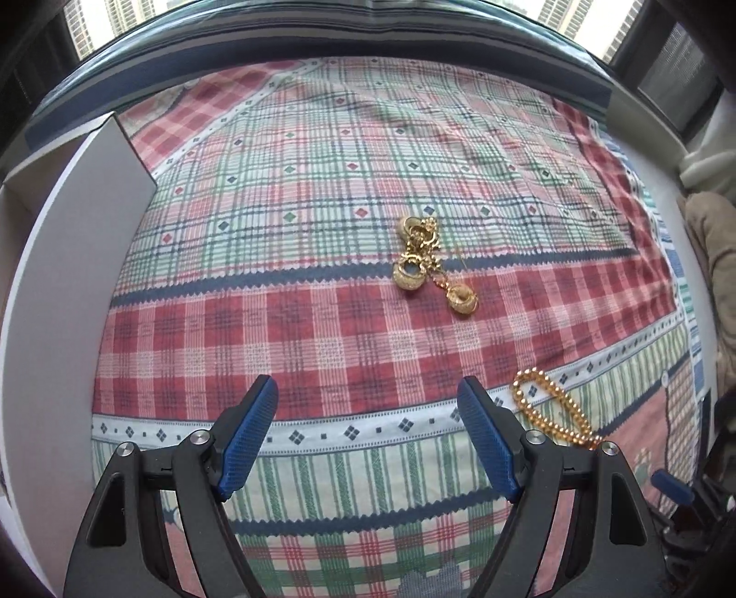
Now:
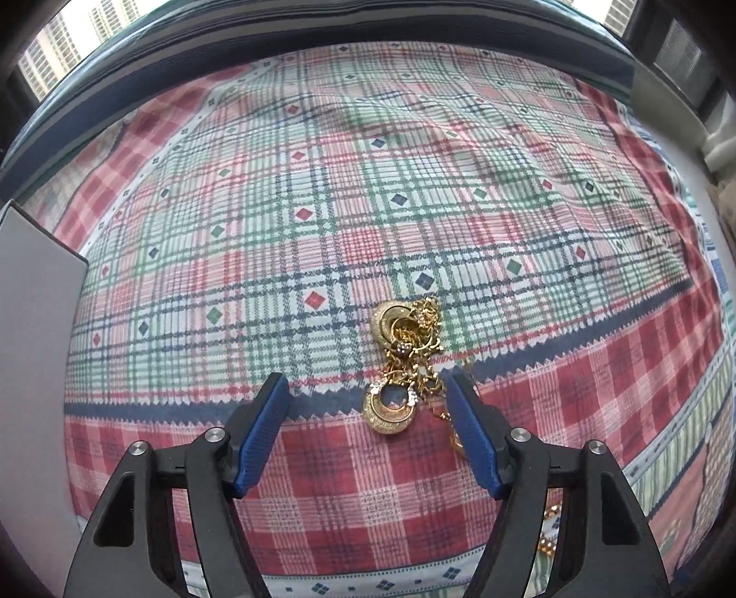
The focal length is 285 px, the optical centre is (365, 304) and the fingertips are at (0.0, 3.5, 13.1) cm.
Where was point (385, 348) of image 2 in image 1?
[406, 240]
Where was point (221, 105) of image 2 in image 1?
[281, 88]
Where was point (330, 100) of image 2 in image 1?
[367, 98]
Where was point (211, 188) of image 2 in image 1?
[281, 143]
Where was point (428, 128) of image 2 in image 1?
[433, 125]
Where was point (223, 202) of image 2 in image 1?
[292, 153]
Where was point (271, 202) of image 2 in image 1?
[329, 157]
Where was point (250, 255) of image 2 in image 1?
[316, 184]
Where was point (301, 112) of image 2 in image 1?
[346, 103]
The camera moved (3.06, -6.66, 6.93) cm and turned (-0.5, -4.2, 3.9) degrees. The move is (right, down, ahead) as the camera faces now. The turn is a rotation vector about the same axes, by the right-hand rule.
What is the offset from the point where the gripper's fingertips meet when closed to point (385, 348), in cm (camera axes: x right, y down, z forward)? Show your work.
In image 1: (406, 240)
Lens distortion: small
With the camera's turn undone = (406, 240) rotated by (0.5, 4.2, -3.9) degrees = (423, 233)
Disparity in y = 233 - 348 = -115 px
Pixels from centre = 233 - 304 = -71 px
Depth = (focal length * move down - pixels from centre * move ahead) / disparity = (285 * (-6.66) - (-71) * 6.93) / (-115) = (-1898.1 - (-492.03)) / (-115) = -1406.07 / (-115) = 12.2 cm
Right of the camera = (x - centre x) * depth / focal length = (385 - 365) * 12.2 / 285 = 0.9 cm
Down from the camera = (y - centre y) * depth / focal length = (348 - 304) * 12.2 / 285 = 1.9 cm
From the fingertips = (right, down, depth) - fingertips = (0.9, 1.9, 12.2) - (0.0, 3.5, 13.1) = (0.9, -1.6, -0.9) cm
If I closed now, would that point be between the fingertips? maybe
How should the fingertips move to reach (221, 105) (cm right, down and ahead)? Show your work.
In image 1: (281, 88)
Lens distortion: too large to triangulate
Depth: about 17.7 cm
Right of the camera: about -12.4 cm
Down from the camera: about -17.2 cm
From the fingertips = (right, down, depth) - fingertips = (-12.4, -17.2, 17.7) - (0.0, 3.5, 13.1) = (-12.4, -20.7, 4.6) cm
If I closed now, would that point be between the fingertips? no
